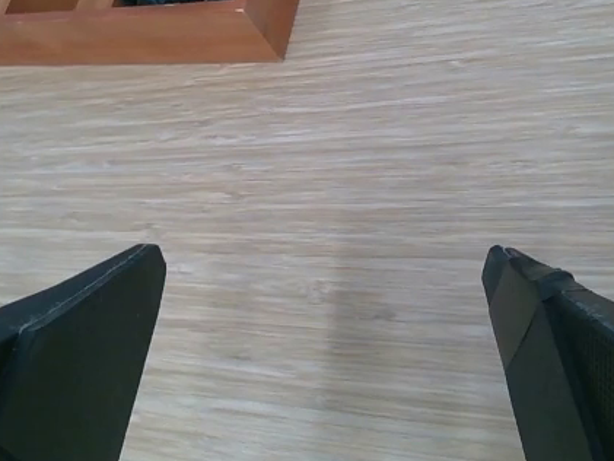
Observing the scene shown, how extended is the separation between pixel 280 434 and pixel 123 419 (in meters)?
0.138

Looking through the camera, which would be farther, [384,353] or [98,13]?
[98,13]

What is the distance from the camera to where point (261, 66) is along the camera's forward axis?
31.9 centimetres

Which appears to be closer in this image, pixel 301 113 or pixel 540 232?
pixel 540 232

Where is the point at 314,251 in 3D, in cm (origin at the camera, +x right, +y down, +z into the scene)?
(0.4, 1.0, 27.4)

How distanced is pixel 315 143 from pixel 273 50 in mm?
59

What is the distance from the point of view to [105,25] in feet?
1.039

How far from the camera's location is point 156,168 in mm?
327

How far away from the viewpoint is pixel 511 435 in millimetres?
220

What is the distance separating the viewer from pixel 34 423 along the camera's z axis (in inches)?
3.61

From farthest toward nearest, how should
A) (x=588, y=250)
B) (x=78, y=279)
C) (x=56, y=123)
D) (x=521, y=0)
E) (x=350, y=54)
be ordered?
(x=56, y=123), (x=350, y=54), (x=521, y=0), (x=588, y=250), (x=78, y=279)

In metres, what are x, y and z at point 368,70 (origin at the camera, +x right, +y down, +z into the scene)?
(0.032, -0.083, 0.291)

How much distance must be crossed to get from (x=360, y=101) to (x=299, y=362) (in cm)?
13.1

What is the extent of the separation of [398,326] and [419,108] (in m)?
0.105

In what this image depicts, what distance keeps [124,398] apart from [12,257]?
260mm

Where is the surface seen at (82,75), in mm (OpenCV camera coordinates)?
(-147, -102, 375)

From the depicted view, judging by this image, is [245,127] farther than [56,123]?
No

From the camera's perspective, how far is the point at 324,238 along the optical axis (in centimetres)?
27.4

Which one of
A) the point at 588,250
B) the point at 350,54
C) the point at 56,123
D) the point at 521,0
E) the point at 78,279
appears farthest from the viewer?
the point at 56,123

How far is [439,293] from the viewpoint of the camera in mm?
246

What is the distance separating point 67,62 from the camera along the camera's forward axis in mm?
378

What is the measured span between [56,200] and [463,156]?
0.792 ft

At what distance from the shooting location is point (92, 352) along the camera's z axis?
0.112 metres
